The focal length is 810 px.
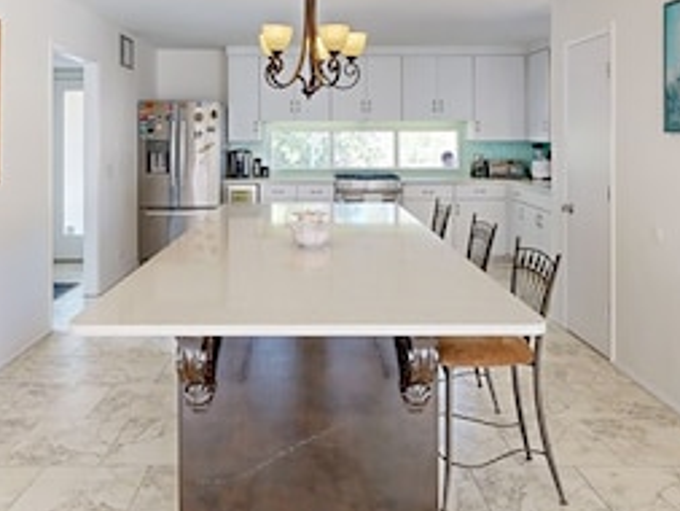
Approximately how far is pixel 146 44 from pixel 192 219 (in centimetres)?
171

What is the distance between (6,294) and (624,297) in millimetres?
3397

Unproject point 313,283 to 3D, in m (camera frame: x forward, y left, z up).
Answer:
(2.41, 0.08, -0.08)

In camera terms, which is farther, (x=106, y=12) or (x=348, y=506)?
(x=106, y=12)

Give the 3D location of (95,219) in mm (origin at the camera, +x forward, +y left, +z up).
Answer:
(6449, 1971, 298)

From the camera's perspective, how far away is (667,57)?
3.74m

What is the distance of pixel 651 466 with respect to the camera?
10.5 ft

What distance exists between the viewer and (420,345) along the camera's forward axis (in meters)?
2.29

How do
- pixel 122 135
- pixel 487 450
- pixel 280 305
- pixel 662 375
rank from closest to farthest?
pixel 280 305, pixel 487 450, pixel 662 375, pixel 122 135

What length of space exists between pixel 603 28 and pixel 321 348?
3.01m

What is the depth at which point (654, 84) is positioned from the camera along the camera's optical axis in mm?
3934

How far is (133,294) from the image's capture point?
2227mm

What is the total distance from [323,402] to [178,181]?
5428 millimetres

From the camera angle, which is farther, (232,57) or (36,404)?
(232,57)

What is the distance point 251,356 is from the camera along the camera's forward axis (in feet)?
7.90

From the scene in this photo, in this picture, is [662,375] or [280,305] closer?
[280,305]

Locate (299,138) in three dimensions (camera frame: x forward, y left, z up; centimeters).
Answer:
(838, 43, 123)

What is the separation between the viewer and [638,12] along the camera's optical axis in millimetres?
4070

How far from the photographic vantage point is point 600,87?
4.63 m

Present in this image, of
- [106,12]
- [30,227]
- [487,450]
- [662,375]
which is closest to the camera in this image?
[487,450]

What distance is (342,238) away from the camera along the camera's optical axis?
3.64 metres

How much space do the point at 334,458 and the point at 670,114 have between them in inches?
93.7

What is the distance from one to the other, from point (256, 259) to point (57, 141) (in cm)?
642
